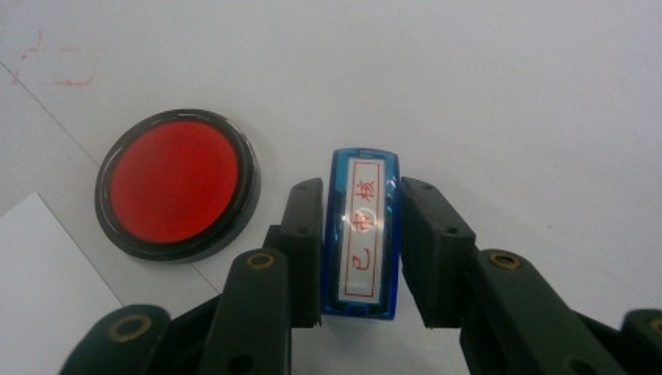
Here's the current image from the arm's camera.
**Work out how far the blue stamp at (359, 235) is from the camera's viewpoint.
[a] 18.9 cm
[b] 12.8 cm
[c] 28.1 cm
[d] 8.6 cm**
d

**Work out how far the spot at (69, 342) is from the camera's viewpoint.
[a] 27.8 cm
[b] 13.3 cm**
b

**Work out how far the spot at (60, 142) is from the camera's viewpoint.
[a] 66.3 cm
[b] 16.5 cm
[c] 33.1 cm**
b

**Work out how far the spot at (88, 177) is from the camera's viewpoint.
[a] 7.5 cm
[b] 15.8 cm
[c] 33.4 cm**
b

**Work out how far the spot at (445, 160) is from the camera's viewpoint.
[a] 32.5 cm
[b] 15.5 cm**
b

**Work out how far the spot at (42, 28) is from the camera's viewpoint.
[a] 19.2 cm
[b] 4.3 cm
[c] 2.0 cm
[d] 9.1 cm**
a

